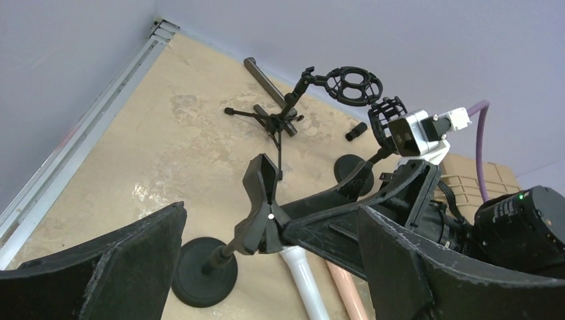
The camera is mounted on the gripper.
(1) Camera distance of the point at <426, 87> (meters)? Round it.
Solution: 0.73
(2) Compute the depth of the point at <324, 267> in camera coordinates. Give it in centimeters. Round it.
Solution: 56
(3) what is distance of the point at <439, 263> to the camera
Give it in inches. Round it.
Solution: 3
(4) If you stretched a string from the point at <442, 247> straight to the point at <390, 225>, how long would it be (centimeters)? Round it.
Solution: 2
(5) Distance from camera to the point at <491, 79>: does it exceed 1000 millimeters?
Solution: No.
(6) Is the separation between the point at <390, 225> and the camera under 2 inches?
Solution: No.
